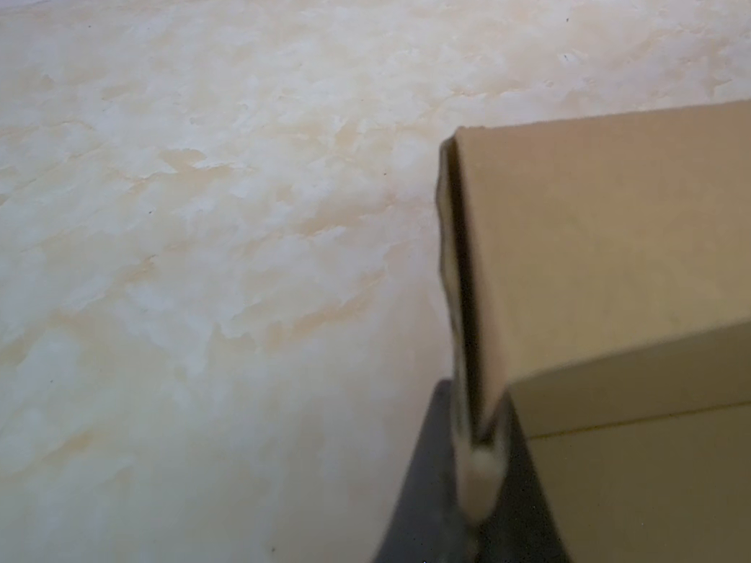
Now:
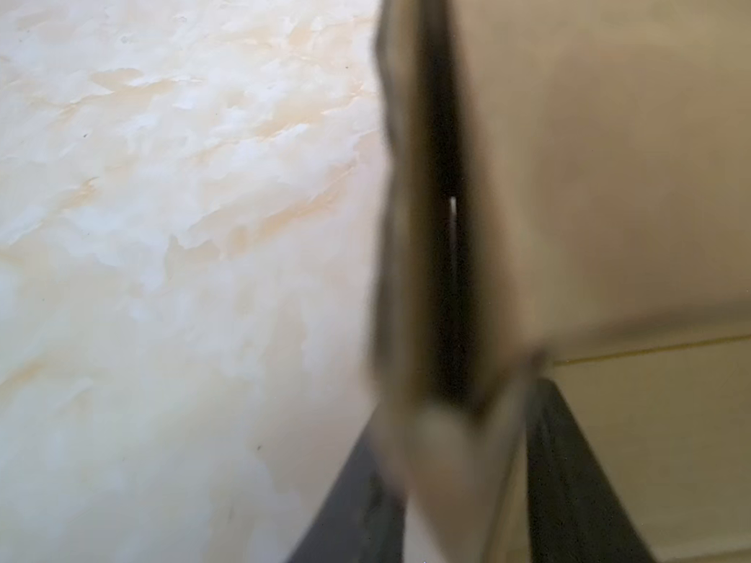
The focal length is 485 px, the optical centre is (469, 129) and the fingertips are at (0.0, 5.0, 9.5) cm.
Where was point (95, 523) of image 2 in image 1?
out of view
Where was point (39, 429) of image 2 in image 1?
[85, 499]
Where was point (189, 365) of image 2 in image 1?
[219, 457]
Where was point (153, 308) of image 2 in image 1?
[193, 395]
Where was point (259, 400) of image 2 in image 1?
[277, 503]
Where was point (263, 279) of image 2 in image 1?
[292, 379]
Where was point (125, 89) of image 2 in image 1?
[189, 170]
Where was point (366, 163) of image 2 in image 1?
[393, 275]
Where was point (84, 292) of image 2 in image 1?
[135, 369]
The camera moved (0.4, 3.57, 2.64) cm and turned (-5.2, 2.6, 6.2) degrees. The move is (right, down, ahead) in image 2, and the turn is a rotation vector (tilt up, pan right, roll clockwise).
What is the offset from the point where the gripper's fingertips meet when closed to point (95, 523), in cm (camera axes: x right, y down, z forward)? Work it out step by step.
Match in image 1: out of view, so can't triangulate
Estimated depth: about 14.3 cm
Right of the camera: about -11.1 cm
Down from the camera: about 10.9 cm
From the fingertips = (right, down, depth) - fingertips = (-11.1, 10.9, 14.3) - (0.0, 5.0, 9.5) = (-11.1, 5.9, 4.8) cm
Is that point where the fingertips would close? no
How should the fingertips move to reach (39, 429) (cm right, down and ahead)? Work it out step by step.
Match in image 1: (85, 499)
Lens distortion: small
Corrected for the turn = (85, 499) rotated by (5.2, -2.6, -6.2) degrees = (114, 483)
Shift in x = 114 - 39 = 75 px
Pixels from centre = 114 - 469 = -355 px
Depth = (focal length * move right - pixels from centre * move ahead) / shift = (485 * 0.4 - (-355) * 2.64) / 75 = (194 - (-937.2)) / 75 = 1131.2 / 75 = 15.1 cm
Right of the camera: about -13.4 cm
Down from the camera: about 8.8 cm
From the fingertips = (right, down, depth) - fingertips = (-13.4, 8.8, 15.1) - (0.0, 5.0, 9.5) = (-13.4, 3.8, 5.6) cm
Is that point where the fingertips would close? no
